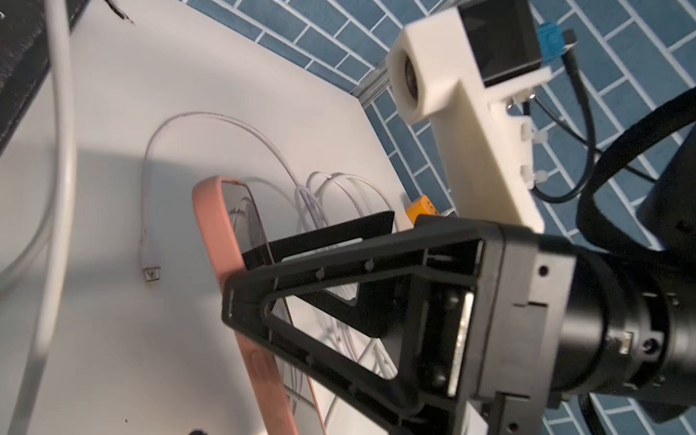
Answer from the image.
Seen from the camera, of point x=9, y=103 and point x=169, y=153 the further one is point x=169, y=153.
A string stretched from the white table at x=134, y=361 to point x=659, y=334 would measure 22cm.
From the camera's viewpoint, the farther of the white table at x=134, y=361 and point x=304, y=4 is point x=304, y=4.
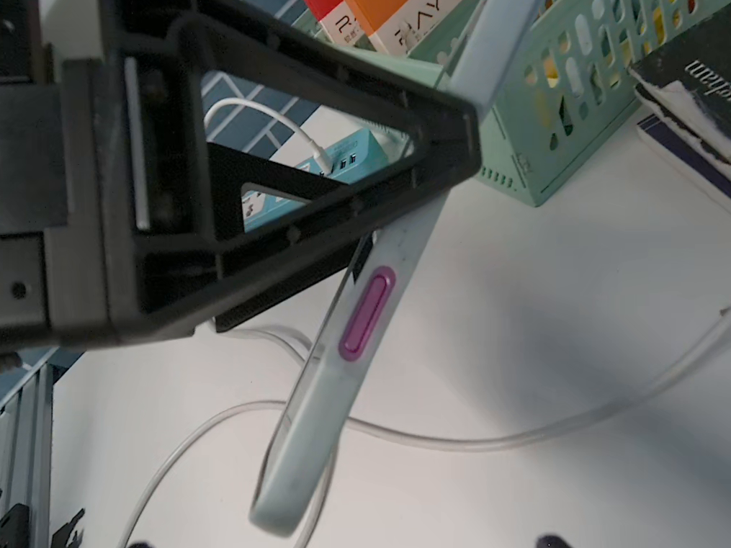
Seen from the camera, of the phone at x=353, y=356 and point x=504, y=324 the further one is point x=504, y=324.
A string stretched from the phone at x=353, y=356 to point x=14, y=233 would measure 7cm.
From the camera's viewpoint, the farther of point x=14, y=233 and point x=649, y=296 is point x=649, y=296.
